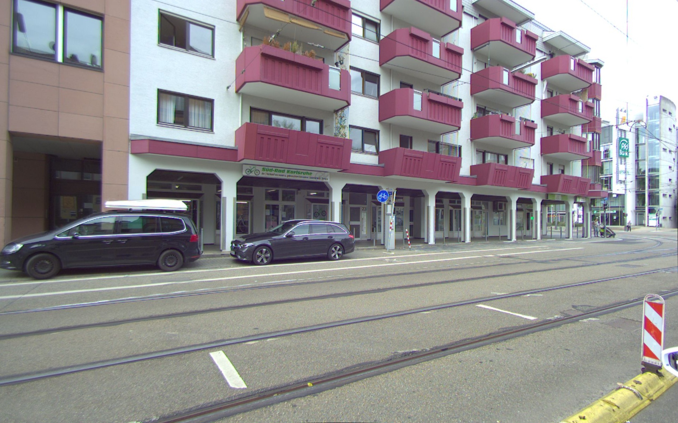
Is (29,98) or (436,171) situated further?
(436,171)

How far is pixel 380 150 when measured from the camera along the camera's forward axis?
17.5m

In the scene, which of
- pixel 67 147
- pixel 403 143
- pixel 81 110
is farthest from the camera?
pixel 403 143

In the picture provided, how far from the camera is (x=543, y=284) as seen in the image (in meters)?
7.74

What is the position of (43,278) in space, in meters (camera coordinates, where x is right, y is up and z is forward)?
(-7.21, -1.51, 8.42)

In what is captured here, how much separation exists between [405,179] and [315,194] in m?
7.66

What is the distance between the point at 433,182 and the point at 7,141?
1820 cm

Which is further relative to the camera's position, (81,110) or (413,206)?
(413,206)

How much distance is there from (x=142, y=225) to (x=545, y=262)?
12597mm

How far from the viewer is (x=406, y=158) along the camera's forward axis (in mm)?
17150

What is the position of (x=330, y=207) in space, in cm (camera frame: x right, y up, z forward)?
(-52, 31, 1636)

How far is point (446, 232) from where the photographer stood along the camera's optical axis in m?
26.5

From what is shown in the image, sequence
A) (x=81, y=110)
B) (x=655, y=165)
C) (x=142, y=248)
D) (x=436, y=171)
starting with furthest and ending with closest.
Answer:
1. (x=655, y=165)
2. (x=436, y=171)
3. (x=81, y=110)
4. (x=142, y=248)

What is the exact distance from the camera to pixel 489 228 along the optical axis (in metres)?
29.5

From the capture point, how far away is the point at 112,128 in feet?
38.1

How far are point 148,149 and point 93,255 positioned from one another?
13.3ft

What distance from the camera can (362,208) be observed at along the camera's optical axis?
22.2m

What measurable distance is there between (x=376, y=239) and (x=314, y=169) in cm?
638

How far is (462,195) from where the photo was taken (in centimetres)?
2160

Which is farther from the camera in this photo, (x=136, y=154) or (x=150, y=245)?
(x=136, y=154)

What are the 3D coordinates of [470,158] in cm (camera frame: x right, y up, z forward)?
(811, 334, 2184)

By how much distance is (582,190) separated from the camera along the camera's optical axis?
27.6m

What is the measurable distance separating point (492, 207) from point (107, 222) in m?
27.9
